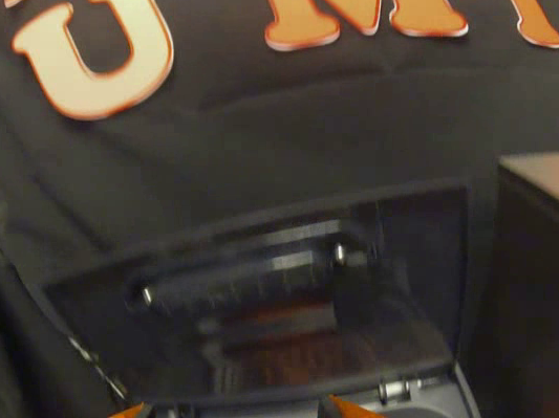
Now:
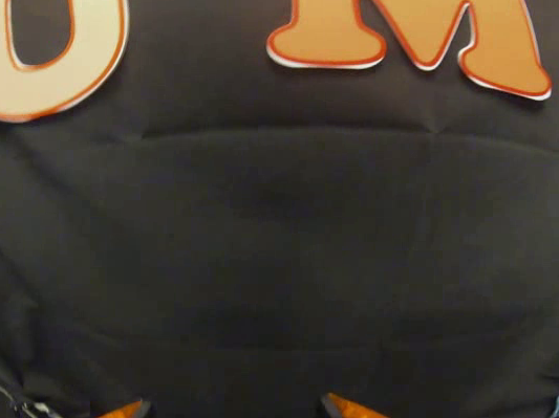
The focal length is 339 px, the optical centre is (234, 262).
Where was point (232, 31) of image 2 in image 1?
[239, 33]
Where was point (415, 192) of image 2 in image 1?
[391, 114]
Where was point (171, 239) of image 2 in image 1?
[234, 178]
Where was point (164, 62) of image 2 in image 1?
[201, 60]
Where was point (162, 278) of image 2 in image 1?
[232, 211]
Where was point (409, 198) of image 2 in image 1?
[388, 119]
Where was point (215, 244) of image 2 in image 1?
[266, 176]
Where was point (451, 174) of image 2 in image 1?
[411, 97]
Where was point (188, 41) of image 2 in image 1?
[213, 45]
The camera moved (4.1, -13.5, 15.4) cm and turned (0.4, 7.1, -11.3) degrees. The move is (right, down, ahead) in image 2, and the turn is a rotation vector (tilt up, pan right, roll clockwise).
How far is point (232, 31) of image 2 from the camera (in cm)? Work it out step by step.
Match in image 1: (239, 33)
Lens distortion: too large to triangulate
Depth ≈ 26.6 cm
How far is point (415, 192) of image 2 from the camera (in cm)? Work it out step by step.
Match in image 1: (391, 114)
Lens distortion: too large to triangulate
Depth ≈ 34.1 cm
